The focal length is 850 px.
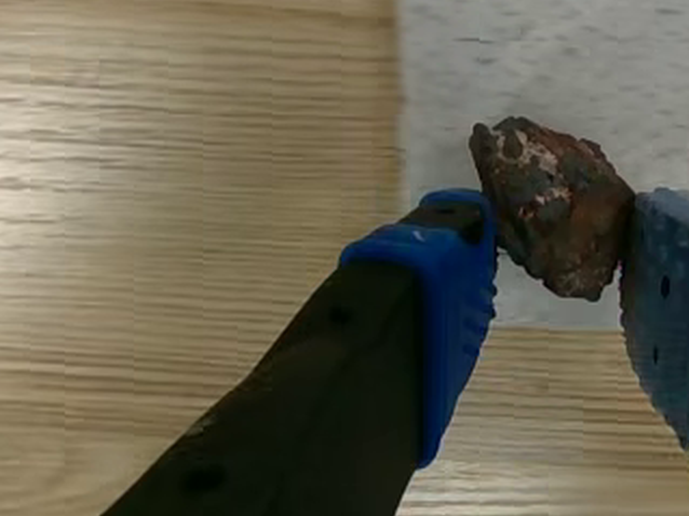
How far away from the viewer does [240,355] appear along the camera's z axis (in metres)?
0.159

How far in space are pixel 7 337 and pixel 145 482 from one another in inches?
3.81

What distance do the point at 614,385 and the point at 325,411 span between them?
80mm

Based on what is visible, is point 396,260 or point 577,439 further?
point 577,439

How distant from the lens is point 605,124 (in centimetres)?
11.2

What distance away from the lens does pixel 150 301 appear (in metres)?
0.157

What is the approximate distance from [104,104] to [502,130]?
6.4 centimetres

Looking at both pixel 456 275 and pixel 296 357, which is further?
pixel 456 275

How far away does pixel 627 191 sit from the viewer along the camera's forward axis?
11.9 centimetres

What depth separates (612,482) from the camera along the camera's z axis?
0.160 metres

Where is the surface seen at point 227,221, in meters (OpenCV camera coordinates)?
(-0.019, -0.006, 0.146)

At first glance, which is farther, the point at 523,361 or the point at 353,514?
the point at 523,361

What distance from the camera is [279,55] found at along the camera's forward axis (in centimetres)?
12.9

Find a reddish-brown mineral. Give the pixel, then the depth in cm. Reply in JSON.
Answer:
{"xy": [549, 204], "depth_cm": 12.3}

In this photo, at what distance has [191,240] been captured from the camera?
14.9 cm

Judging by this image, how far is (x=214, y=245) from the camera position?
148 millimetres

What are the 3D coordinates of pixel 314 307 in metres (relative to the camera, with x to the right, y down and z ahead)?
(-0.003, 0.006, 0.104)

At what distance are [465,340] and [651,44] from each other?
50mm
